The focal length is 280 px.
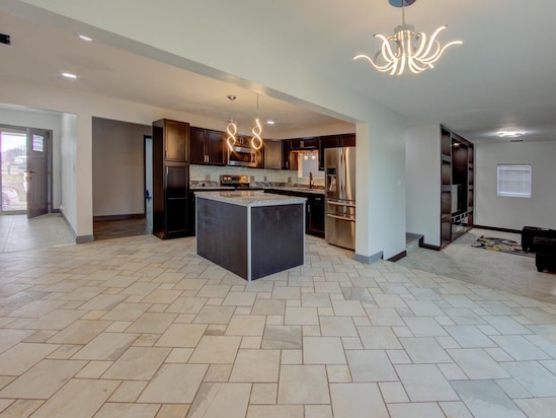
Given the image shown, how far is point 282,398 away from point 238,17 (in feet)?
8.67

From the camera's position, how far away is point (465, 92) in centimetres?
377

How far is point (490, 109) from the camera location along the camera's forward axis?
452 centimetres

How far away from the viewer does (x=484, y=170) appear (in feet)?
27.9

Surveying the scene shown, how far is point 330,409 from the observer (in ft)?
4.72

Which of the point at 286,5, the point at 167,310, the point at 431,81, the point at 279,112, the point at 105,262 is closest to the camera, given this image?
the point at 286,5

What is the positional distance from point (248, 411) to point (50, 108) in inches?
214

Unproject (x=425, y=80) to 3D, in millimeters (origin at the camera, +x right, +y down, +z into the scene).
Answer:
(1785, -1539, 3372)

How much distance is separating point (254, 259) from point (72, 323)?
1.73 metres

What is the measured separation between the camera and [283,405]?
1.47m

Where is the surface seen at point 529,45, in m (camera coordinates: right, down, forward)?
(2.28, -1.48, 2.49)

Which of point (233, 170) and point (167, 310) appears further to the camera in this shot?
point (233, 170)

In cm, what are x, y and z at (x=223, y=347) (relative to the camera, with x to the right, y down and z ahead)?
(-38, 98, 201)

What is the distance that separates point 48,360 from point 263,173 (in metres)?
6.03

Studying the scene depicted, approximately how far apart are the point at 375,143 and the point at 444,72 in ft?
4.34

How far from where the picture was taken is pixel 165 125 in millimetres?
5452

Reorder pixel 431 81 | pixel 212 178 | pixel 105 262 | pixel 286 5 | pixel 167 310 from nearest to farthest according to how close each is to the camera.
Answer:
pixel 286 5 → pixel 167 310 → pixel 431 81 → pixel 105 262 → pixel 212 178

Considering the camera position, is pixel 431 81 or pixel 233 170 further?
pixel 233 170

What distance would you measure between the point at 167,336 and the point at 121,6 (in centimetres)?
222

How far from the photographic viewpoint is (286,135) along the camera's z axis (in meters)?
7.50

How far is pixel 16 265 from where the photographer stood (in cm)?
382

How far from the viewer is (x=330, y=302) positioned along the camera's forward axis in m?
2.75

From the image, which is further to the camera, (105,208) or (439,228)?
(105,208)
